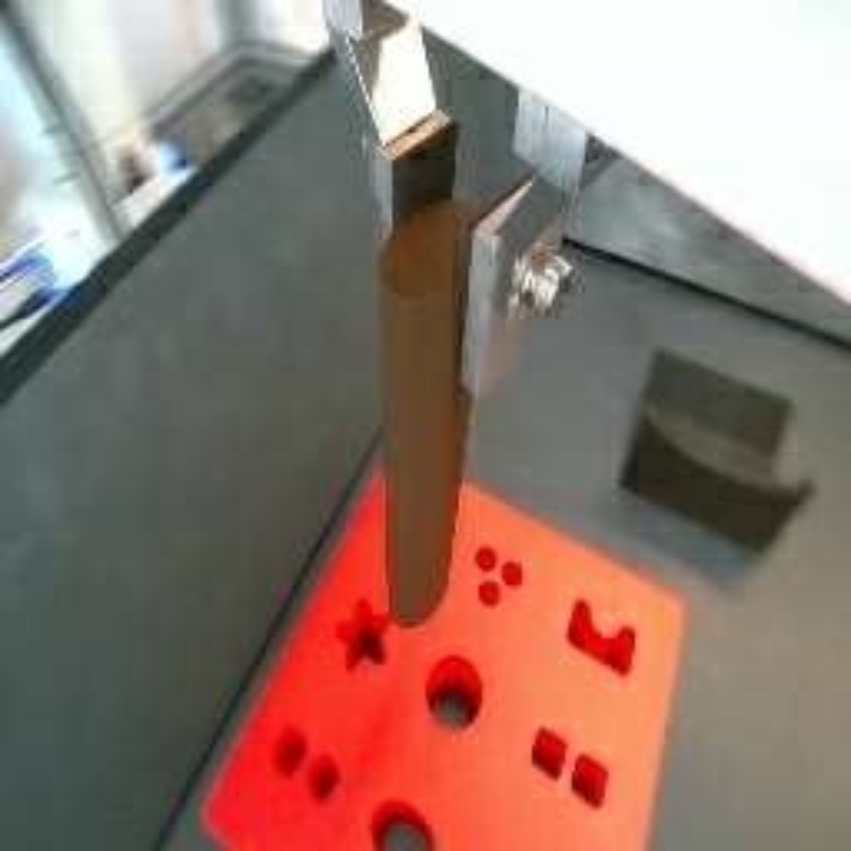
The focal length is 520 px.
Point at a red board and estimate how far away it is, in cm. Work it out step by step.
Location: (556, 659)
Opposite edges: (285, 657), (665, 721)
Span in pixels = √((665 − 285)² + (721 − 657)²) = 385 px
True span ≈ 24.0 cm
Distance from the camera = focal length × true span ÷ span in pixels = 520 × 24.0 ÷ 385 = 32.4 cm
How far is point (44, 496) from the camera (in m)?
0.311
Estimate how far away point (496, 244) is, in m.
0.107
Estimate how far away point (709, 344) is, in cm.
52.8
